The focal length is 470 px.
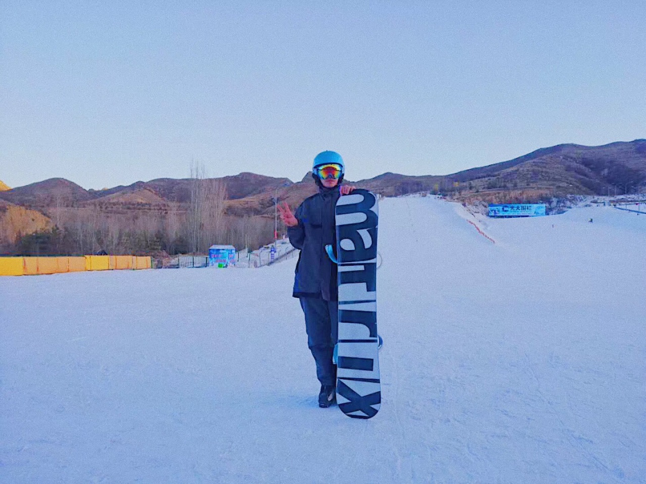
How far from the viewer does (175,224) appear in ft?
155

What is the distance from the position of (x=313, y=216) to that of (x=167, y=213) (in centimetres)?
5550

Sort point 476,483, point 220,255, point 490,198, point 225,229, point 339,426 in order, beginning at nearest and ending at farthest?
point 476,483, point 339,426, point 220,255, point 225,229, point 490,198

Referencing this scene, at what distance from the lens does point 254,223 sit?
182 feet

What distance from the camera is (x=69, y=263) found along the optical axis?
18.6 m

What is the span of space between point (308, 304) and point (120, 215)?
6182 cm

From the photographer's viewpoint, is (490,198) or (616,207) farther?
(490,198)

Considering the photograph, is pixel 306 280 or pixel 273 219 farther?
pixel 273 219

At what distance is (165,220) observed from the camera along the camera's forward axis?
54.0 metres

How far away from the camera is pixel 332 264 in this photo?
315cm

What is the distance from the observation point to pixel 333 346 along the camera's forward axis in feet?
10.5

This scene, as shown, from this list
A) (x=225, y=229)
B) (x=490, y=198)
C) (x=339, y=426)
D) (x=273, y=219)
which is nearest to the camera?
(x=339, y=426)

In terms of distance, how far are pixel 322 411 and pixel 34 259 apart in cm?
1737

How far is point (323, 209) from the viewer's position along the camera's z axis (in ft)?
10.5

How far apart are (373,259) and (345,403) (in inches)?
36.9

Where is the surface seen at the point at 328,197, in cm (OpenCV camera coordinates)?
(4, -30, 320)

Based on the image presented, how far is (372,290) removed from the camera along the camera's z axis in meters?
3.02

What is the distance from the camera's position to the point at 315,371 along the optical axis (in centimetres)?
418

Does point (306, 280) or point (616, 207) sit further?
point (616, 207)

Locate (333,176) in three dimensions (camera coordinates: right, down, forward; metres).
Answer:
(0.07, -0.45, 3.19)

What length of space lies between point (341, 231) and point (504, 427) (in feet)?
5.08

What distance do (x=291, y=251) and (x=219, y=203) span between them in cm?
1904

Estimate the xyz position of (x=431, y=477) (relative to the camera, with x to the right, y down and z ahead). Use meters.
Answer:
(0.51, 1.12, 2.21)
